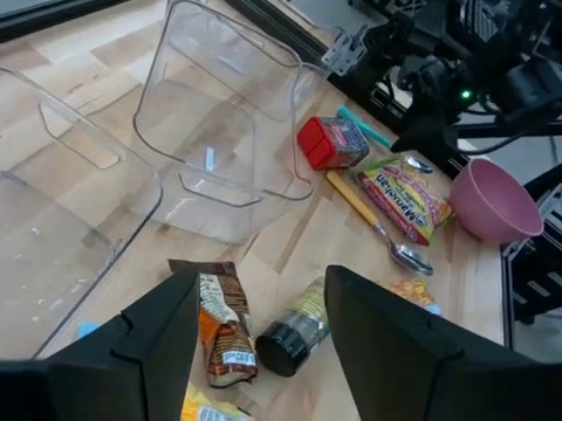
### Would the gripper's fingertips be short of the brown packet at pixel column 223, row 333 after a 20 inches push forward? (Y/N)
N

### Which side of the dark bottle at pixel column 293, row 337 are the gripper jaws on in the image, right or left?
left

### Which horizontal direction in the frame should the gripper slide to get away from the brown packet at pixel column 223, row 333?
right

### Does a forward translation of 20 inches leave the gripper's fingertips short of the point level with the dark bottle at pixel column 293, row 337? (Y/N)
N

